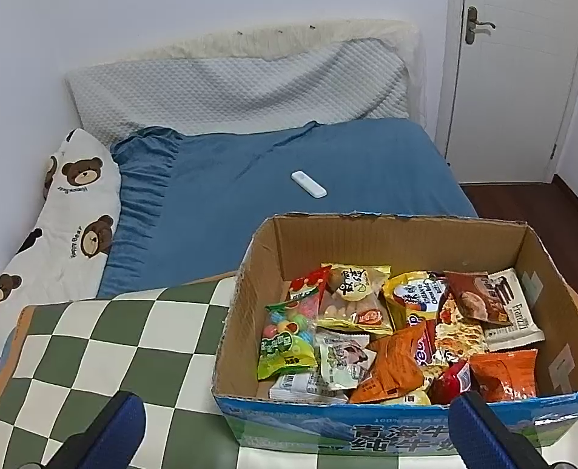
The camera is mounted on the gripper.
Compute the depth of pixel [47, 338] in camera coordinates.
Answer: Roughly 45.8 centimetres from the viewpoint.
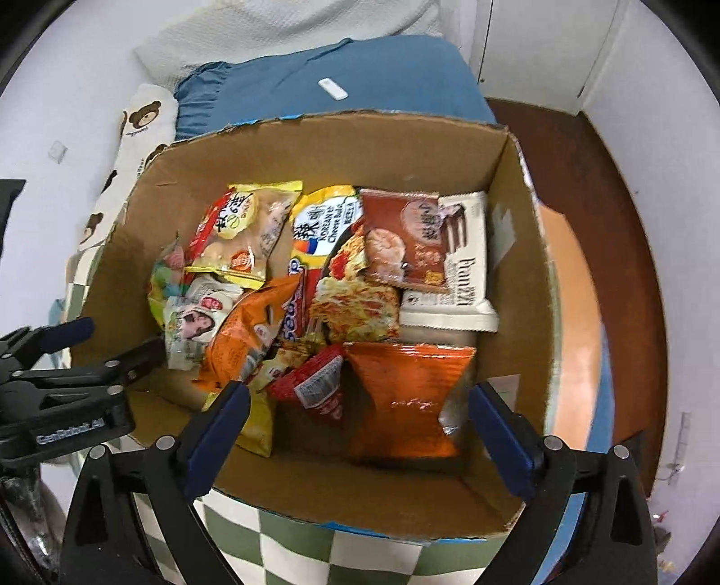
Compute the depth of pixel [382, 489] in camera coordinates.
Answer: Roughly 14.0 centimetres from the viewpoint.
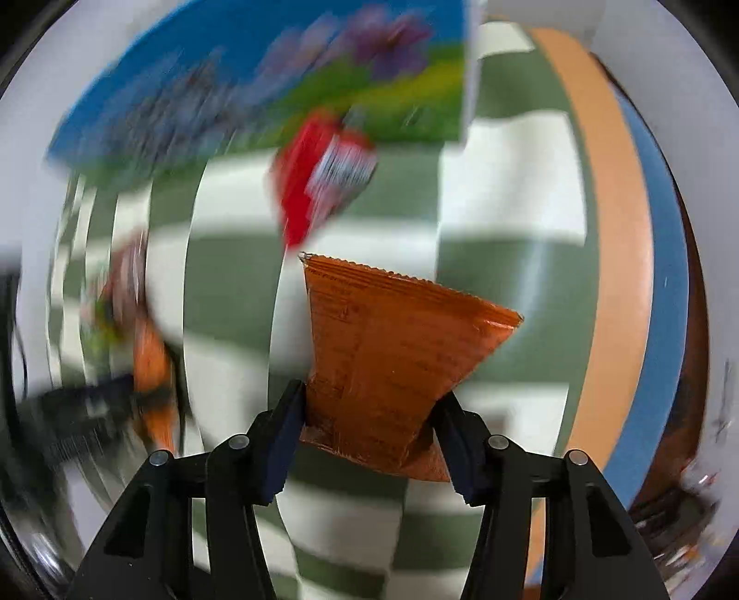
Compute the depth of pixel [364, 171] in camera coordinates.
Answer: Roughly 12.9 centimetres from the viewpoint.
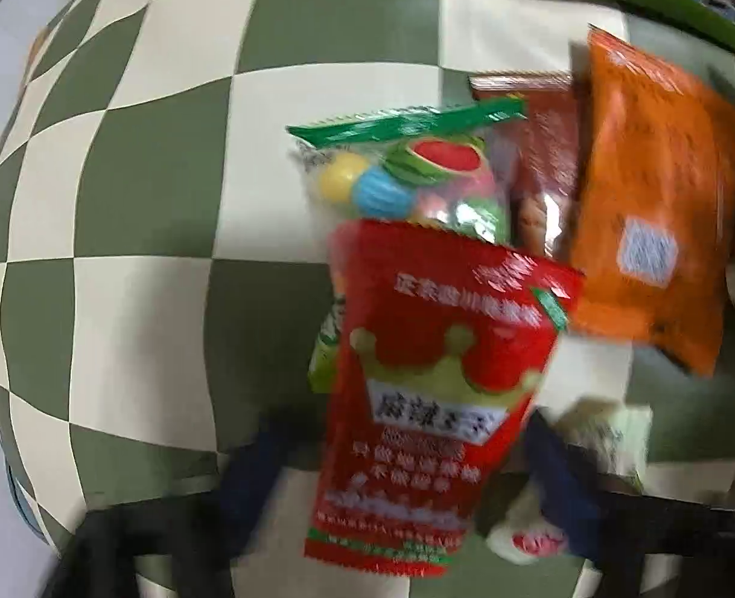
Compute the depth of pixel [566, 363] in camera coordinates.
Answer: Roughly 9.6 centimetres from the viewpoint.
